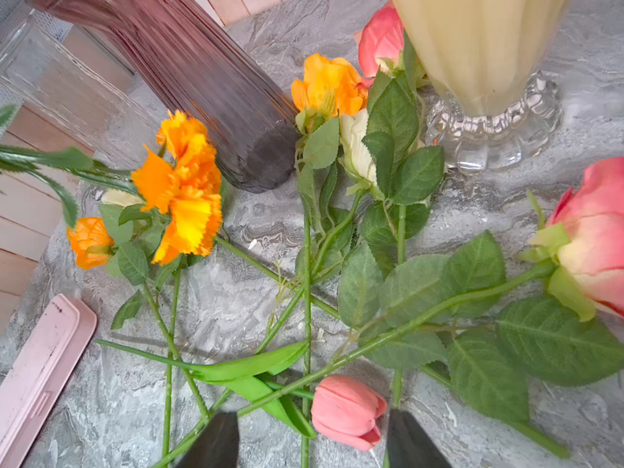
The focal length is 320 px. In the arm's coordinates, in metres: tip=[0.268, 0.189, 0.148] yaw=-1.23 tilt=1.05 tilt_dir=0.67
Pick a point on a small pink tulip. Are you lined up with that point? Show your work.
Small pink tulip: pixel (347, 412)
Spot straight below the gripper: (425, 432)
Error right in the image ≈ -0.038 m
Error up in the image ≈ 0.009 m
Image right, in the arm's axes = (cos(yaw), sin(yaw)) = (cos(-1.23), sin(-1.23)) = (0.334, -0.942)
Image up, in the arm's axes = (-sin(yaw), cos(yaw)) = (0.942, 0.334)
Move = error right × image right + error up × image up = -0.038 × (0.334, -0.942) + 0.009 × (0.942, 0.334) = (-0.004, 0.039) m
Target = tip + move = (0.268, 0.189) + (-0.004, 0.039) = (0.264, 0.228) m
Distance to move = √((-0.004)² + 0.039²) = 0.039 m
Lined up (within 0.02 m)? 0.039 ≥ 0.02, so no
